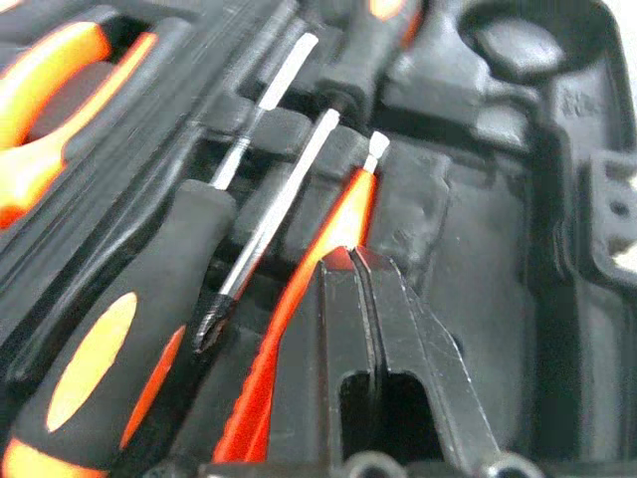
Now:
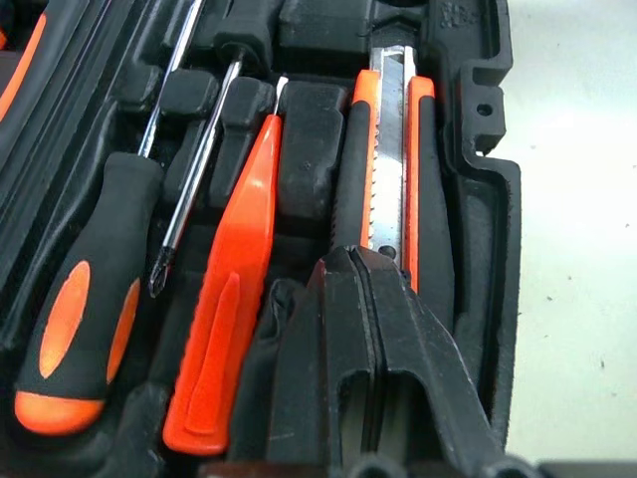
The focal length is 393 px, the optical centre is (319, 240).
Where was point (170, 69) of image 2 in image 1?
[265, 105]
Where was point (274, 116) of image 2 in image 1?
[367, 172]
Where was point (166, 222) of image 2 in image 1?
[227, 266]
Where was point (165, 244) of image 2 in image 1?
[225, 292]
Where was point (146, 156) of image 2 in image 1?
[223, 189]
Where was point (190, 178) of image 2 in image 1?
[266, 223]
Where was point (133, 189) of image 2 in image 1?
[202, 222]
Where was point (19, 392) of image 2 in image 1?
[14, 440]
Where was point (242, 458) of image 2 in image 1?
on the gripper
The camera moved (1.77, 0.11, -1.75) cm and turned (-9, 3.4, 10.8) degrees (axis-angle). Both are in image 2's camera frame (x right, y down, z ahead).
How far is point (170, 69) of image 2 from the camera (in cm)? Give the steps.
In image 1: (265, 105)
Lens distortion: small
Corrected for the turn = (265, 105) rotated by (9, -3.4, -10.8) degrees = (204, 46)
Parallax in x = 204 - 170 = 34 px
Pixels from centre = 204 - 319 = -115 px
Depth = (focal length × move right - pixels from centre × move ahead) / parallax = (393 × 1.77 - (-115) × (-1.75)) / 34 = (695.61 - 201.25) / 34 = 494.36 / 34 = 14.5 cm
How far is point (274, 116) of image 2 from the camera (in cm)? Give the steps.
In image 1: (367, 172)
Lens distortion: small
Corrected for the turn = (367, 172) rotated by (9, -3.4, -10.8) degrees = (325, 101)
Parallax in x = 325 - 274 = 51 px
Pixels from centre = 325 - 319 = 6 px
Depth = (focal length × move right - pixels from centre × move ahead) / parallax = (393 × 1.77 - 6 × (-1.75)) / 51 = (695.61 - (-10.5)) / 51 = 706.11 / 51 = 13.8 cm
